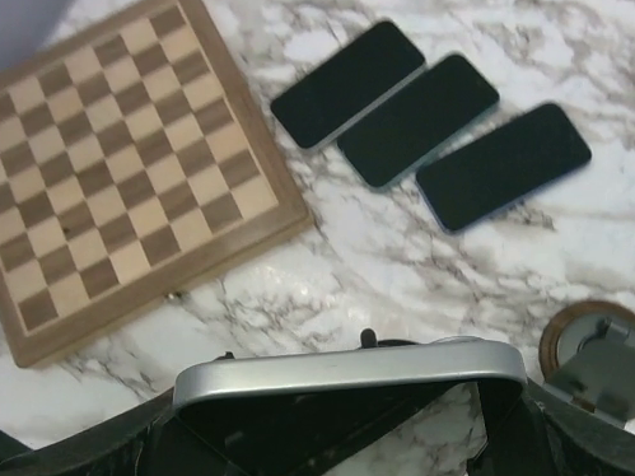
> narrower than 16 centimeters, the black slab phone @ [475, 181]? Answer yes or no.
Yes
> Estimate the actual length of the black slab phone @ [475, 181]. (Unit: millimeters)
146 millimeters
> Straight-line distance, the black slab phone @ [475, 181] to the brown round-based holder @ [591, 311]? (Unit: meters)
0.149 meters
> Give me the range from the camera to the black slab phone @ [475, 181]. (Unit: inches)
17.4 inches
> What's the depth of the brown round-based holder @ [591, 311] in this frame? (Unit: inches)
16.2 inches
